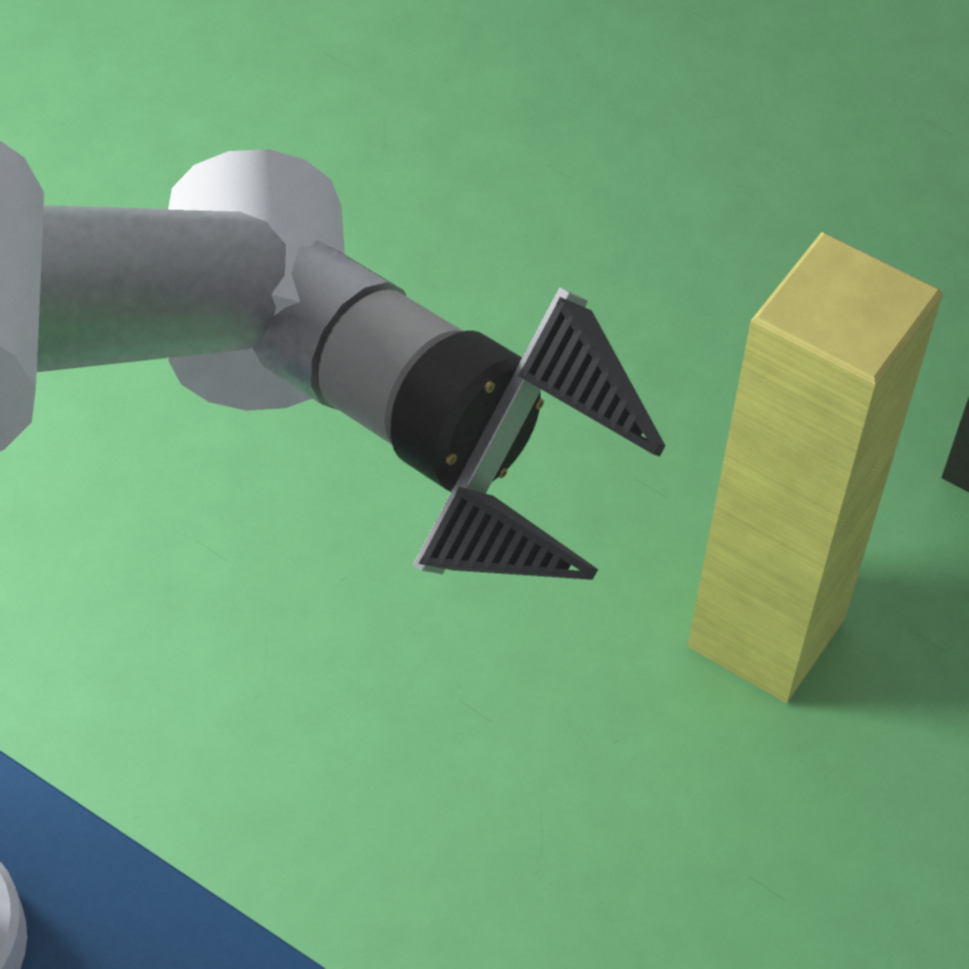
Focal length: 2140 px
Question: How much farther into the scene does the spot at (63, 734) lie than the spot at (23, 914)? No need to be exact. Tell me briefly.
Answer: Close to 0.9 m.

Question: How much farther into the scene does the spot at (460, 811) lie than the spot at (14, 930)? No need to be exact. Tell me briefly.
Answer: Close to 0.9 m.

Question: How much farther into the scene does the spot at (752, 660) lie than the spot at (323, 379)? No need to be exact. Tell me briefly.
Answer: Close to 1.2 m.

